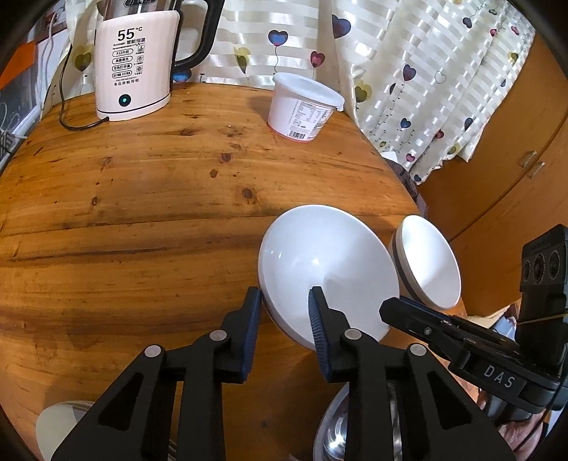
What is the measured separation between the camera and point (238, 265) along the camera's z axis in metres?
0.19

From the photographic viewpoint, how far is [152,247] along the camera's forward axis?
0.548 ft

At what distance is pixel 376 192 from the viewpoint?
32.8 centimetres

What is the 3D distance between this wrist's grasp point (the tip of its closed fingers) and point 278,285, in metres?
0.008

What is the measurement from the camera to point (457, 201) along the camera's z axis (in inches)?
28.37

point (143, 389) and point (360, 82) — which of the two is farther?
point (360, 82)

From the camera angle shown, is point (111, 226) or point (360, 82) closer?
point (111, 226)

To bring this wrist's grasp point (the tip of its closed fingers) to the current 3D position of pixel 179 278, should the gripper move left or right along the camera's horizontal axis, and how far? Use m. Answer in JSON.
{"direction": "left", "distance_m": 0.084}

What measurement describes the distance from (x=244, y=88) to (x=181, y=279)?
44.5cm

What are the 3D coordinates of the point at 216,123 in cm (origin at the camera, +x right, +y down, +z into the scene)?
(-10.1, -17.5, 29.0)

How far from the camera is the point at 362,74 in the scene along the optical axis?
0.39 meters

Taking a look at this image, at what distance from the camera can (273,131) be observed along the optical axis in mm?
324

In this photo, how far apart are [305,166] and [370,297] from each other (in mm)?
206

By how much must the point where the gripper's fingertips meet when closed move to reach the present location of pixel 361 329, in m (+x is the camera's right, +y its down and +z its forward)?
(0.057, 0.030, 0.008)

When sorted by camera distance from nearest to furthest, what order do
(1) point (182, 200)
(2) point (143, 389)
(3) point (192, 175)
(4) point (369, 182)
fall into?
(2) point (143, 389) → (1) point (182, 200) → (3) point (192, 175) → (4) point (369, 182)

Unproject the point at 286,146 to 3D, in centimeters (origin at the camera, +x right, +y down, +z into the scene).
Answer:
(0.6, -13.8, 31.0)

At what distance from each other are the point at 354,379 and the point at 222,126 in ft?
1.10

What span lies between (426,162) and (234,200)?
0.89 meters

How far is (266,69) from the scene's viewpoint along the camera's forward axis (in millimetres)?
421

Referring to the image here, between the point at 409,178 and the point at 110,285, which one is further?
the point at 409,178

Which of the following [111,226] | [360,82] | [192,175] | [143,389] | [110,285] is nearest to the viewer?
[143,389]

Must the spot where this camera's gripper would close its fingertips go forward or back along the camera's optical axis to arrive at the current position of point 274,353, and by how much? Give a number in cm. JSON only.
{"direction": "forward", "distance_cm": 2.6}

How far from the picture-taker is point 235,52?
34.8cm

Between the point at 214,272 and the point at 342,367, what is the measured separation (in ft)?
0.45

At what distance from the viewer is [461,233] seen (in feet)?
2.36

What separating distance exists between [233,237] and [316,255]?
7.9cm

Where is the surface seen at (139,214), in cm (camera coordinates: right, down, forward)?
(-13.7, -2.2, 17.7)
